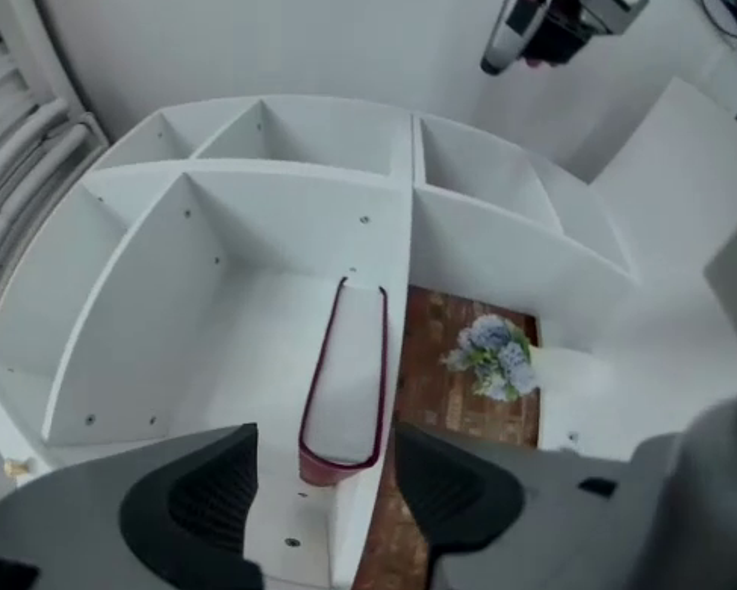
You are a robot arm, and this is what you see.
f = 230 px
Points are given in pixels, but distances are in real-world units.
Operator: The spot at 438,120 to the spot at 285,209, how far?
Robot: 37.6cm
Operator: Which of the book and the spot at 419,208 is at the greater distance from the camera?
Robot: The spot at 419,208
